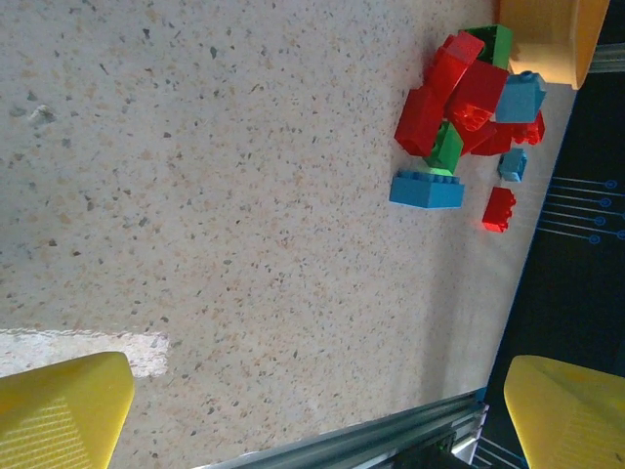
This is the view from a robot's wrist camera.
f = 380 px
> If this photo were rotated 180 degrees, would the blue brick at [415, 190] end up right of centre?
no
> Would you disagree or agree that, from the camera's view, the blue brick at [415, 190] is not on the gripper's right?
disagree
